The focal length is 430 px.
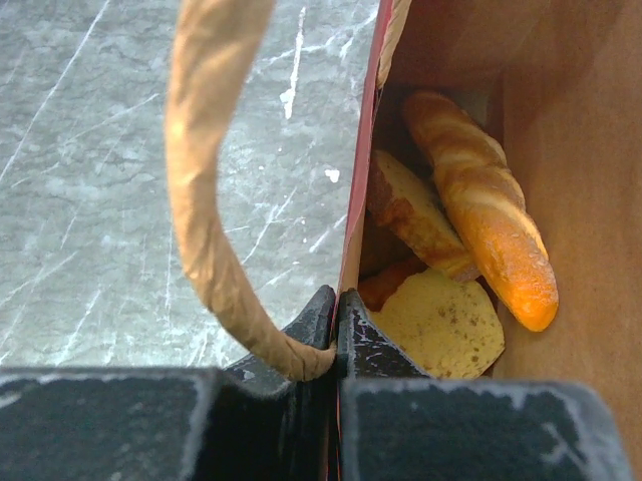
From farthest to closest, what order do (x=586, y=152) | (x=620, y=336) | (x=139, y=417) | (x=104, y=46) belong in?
(x=104, y=46) → (x=586, y=152) → (x=620, y=336) → (x=139, y=417)

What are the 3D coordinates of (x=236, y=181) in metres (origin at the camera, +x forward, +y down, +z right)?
(0.385, -0.051, -0.073)

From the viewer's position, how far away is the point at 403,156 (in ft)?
1.078

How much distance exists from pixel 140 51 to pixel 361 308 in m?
0.382

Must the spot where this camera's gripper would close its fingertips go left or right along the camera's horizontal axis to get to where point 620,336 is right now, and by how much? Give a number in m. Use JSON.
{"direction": "right", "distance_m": 0.134}

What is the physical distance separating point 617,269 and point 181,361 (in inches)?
12.98

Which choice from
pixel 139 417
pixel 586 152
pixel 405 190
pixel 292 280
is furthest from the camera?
pixel 292 280

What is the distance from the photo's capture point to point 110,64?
15.89 inches

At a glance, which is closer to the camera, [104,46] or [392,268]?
[392,268]

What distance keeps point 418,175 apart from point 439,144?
1.02 inches

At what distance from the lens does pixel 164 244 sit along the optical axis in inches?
15.21

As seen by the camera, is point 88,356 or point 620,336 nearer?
point 620,336

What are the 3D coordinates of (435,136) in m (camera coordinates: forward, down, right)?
(0.301, -0.074, 0.082)

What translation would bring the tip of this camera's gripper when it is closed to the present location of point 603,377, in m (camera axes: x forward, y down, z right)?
(0.049, 0.049, 0.131)

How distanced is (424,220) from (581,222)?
8.8cm

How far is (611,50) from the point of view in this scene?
202 mm

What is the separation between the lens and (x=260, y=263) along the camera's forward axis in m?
0.378

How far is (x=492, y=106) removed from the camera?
12.62 inches

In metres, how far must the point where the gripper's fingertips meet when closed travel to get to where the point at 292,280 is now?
0.228

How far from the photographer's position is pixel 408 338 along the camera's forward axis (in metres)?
0.276

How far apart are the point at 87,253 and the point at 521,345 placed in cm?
35.6

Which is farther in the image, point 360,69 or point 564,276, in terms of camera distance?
point 360,69

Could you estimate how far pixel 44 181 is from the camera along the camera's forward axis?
400mm

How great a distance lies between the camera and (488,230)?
24.5 centimetres

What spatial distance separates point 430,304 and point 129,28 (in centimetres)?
36.1

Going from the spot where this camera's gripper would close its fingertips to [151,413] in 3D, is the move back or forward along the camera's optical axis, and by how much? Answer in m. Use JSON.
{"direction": "back", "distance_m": 0.116}

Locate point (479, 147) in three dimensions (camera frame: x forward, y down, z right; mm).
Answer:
(284, -63, 108)
